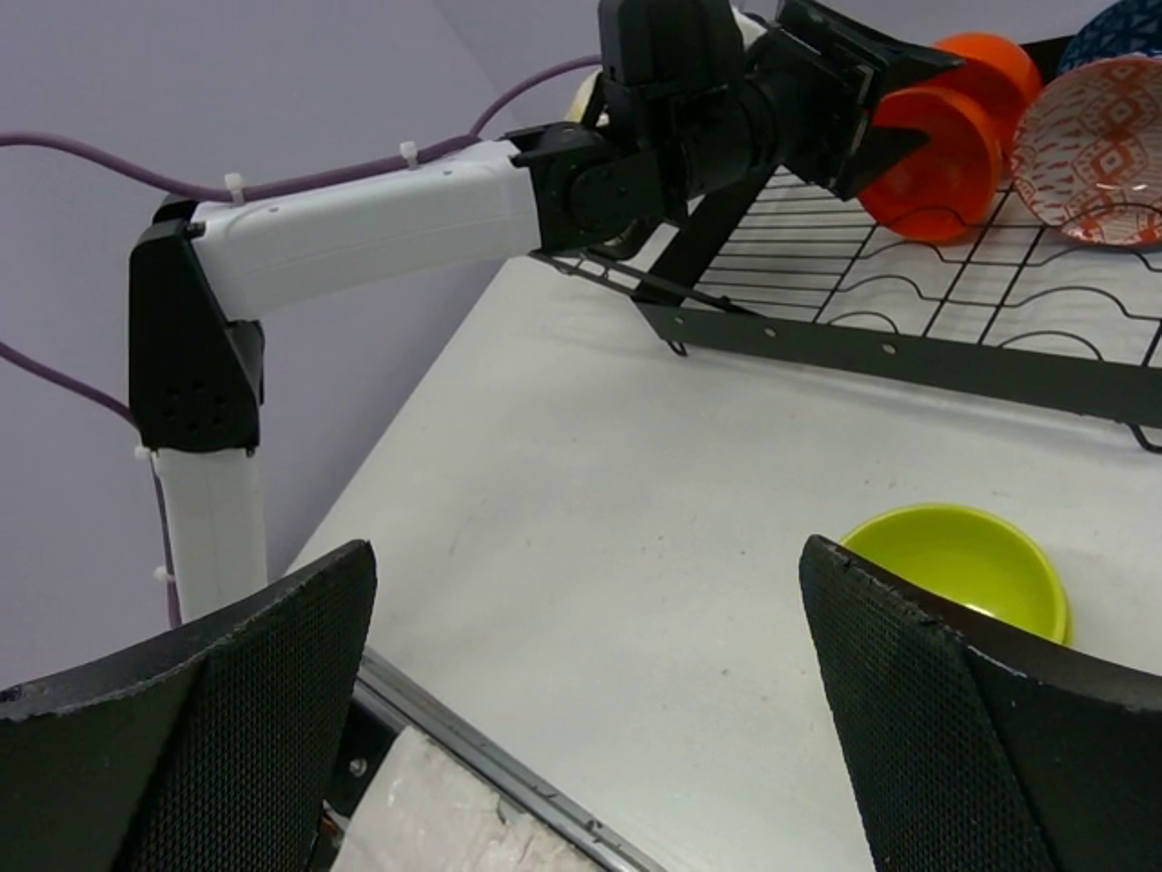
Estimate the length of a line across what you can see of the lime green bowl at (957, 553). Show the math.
Actual span ≈ 9.1 cm
Edge pixels: (875, 518), (1065, 596)
Span in the image = √((1065 - 875)² + (596 - 518)²) = 205 px
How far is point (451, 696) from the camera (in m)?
0.563
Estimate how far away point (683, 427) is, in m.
0.590
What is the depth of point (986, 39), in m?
0.495
